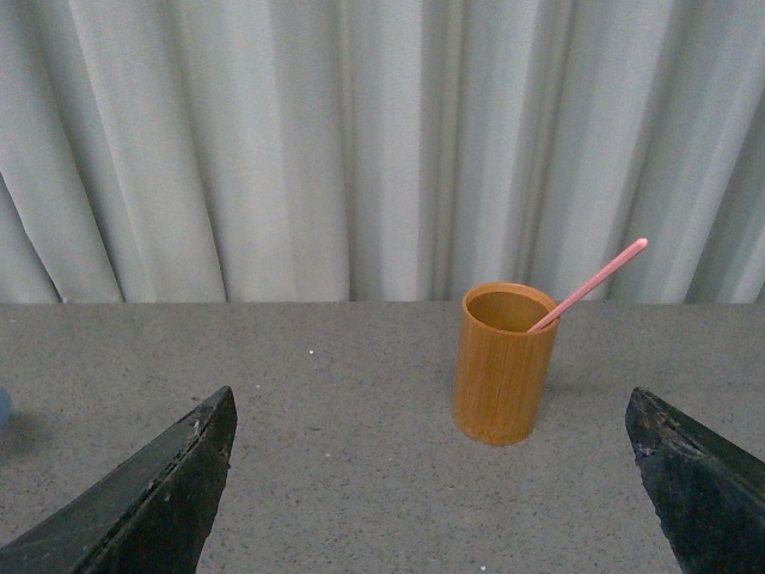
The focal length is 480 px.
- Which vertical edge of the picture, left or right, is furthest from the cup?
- left
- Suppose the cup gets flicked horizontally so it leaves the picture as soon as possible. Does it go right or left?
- right
